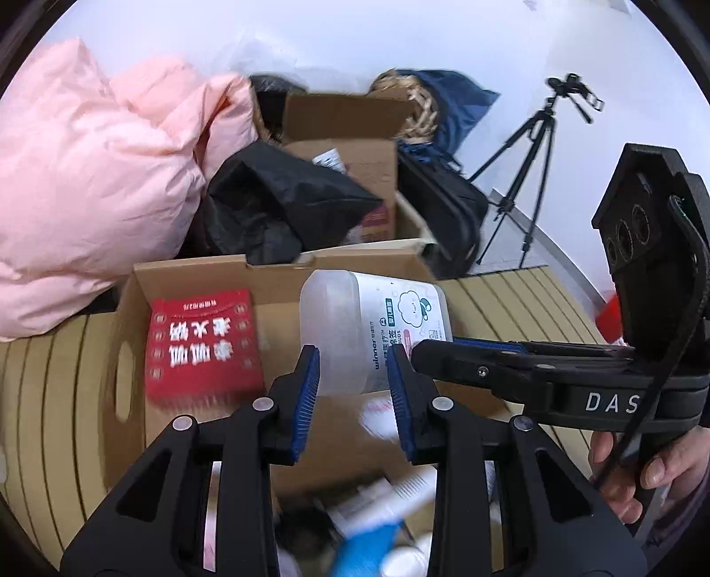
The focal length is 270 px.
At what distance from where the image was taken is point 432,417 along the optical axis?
7.1cm

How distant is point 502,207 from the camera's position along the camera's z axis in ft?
2.809

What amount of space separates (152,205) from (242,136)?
140 millimetres

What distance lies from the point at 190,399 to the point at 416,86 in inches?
29.35

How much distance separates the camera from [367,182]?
43.1 cm

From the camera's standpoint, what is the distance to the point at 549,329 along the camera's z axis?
0.368 meters

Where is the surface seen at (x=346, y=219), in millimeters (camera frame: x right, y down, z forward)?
(-7, -70, 297)

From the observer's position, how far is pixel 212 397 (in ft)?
0.595

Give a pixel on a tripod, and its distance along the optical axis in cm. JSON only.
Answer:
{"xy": [532, 147], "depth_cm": 67.6}

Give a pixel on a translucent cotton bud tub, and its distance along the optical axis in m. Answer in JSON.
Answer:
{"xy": [372, 320], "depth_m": 0.120}

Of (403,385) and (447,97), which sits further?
(447,97)

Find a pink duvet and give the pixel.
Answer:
(89, 177)

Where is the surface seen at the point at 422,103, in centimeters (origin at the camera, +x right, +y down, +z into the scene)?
(17.2, -44.1, 55.5)

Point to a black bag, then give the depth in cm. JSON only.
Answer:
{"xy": [284, 199], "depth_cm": 25.9}

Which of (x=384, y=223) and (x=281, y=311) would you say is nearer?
(x=281, y=311)

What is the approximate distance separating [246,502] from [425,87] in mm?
763

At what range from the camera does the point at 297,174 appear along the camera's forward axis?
261mm

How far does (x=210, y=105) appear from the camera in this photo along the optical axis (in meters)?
0.223

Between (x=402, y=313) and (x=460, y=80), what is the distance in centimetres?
72.9

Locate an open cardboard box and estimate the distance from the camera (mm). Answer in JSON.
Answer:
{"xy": [191, 266], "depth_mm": 217}

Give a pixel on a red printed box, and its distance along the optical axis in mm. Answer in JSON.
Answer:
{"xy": [204, 346], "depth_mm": 198}

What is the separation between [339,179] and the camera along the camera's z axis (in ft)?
0.915

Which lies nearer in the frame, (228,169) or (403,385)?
(403,385)
